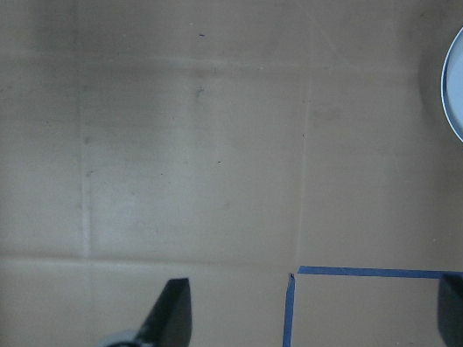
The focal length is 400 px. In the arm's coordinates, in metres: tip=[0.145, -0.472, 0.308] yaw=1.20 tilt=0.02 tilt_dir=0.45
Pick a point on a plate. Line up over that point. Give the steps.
Plate: pixel (457, 84)
Going straight down, the gripper lands at: (289, 161)
Error right in the image ≈ 0.189 m
Error up in the image ≈ 0.086 m
Image right, in the arm's axes = (cos(yaw), sin(yaw)) = (cos(1.20), sin(1.20)) = (0.362, 0.932)
Image up, in the arm's axes = (-sin(yaw), cos(yaw)) = (-0.932, 0.362)
Move = error right * image right + error up * image up = 0.189 * (0.362, 0.932) + 0.086 * (-0.932, 0.362) = (-0.012, 0.207) m
Goal = tip + move = (0.145, -0.472) + (-0.012, 0.207) = (0.133, -0.265) m
Distance to move = sqrt((-0.012)^2 + 0.207^2) = 0.207 m
Lined up to begin with (within 0.02 m)? 0.207 >= 0.02, so no
